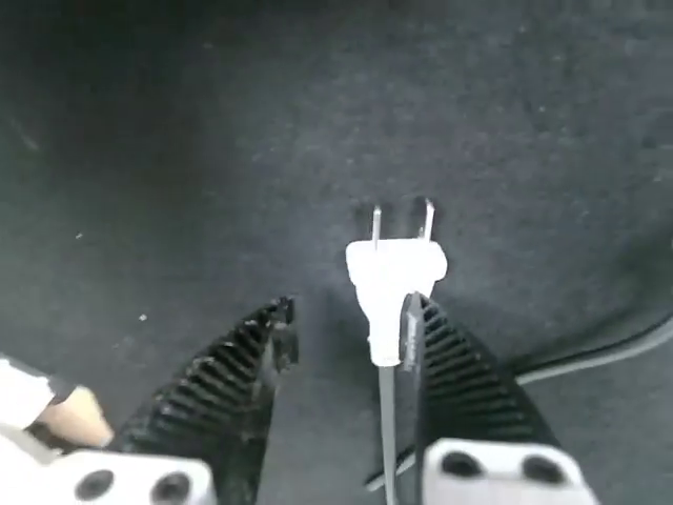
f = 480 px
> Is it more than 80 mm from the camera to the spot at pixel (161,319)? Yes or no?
yes
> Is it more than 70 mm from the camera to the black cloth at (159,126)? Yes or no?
yes
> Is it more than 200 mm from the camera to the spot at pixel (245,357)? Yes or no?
no
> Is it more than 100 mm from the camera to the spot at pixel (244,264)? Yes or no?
yes
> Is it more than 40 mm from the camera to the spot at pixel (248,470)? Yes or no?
yes
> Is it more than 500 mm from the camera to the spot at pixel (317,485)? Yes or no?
no
